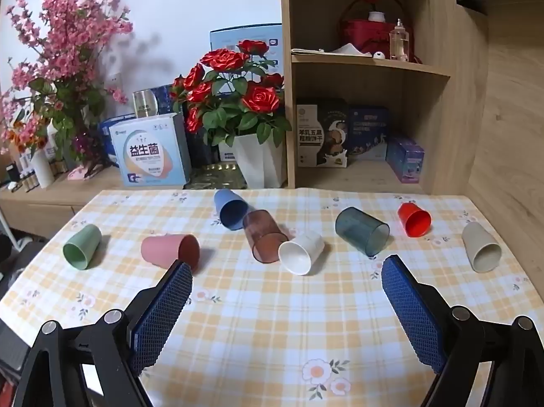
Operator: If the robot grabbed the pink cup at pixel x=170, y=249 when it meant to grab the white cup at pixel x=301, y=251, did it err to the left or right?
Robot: left
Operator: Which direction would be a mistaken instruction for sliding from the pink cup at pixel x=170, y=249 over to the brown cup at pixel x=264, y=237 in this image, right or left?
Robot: left
